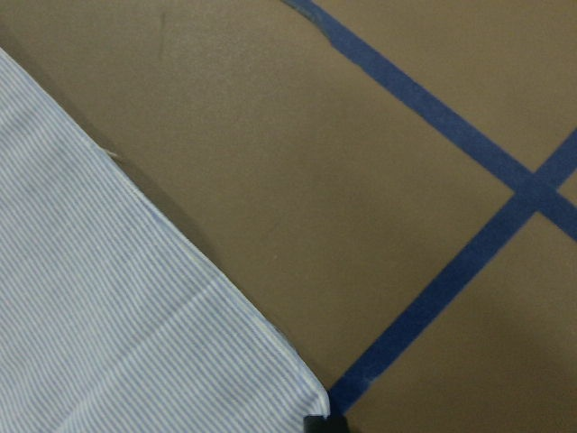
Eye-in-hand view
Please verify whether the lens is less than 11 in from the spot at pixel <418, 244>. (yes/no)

Yes

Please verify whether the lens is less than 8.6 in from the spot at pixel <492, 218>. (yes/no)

Yes

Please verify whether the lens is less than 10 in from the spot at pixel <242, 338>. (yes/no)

Yes

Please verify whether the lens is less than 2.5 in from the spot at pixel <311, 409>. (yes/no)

No

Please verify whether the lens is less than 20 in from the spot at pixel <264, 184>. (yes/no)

Yes

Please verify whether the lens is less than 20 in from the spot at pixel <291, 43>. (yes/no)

Yes

